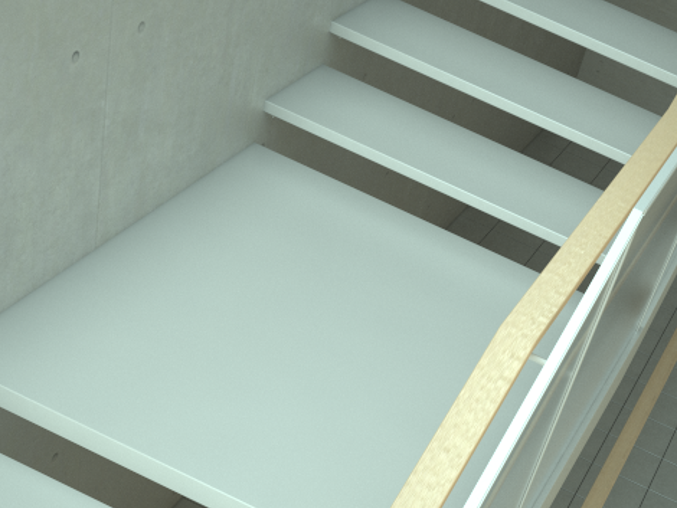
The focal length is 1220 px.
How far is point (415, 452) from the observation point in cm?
345

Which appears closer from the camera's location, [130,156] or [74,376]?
[74,376]

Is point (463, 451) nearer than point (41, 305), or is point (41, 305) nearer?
point (463, 451)

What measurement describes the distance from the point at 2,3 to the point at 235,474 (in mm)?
1171

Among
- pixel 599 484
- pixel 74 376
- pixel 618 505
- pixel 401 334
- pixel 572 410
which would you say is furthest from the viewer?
pixel 618 505

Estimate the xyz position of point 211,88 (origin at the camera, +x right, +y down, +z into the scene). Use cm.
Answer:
(-40, -49, 435)

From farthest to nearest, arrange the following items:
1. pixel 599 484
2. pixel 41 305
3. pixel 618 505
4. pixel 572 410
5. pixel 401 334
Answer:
pixel 618 505
pixel 599 484
pixel 401 334
pixel 41 305
pixel 572 410

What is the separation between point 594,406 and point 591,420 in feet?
0.17

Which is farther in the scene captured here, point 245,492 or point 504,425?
point 504,425

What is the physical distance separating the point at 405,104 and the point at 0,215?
204cm

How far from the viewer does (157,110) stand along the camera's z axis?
406 centimetres

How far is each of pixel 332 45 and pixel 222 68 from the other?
0.93 meters

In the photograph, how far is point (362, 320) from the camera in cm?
398

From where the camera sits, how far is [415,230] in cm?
456

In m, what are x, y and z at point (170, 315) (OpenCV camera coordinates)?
(-0.49, 0.18, 3.76)

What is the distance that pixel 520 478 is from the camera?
8.21 feet

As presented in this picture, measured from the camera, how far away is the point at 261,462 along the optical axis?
3.26 m

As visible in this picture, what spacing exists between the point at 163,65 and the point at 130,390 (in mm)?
1052

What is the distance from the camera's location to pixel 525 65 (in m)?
5.26

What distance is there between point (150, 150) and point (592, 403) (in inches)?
61.0

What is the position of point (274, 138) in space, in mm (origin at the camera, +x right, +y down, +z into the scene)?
(-231, -396, 5002)

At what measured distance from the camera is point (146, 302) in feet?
12.4

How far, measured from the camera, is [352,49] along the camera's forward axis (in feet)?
17.9
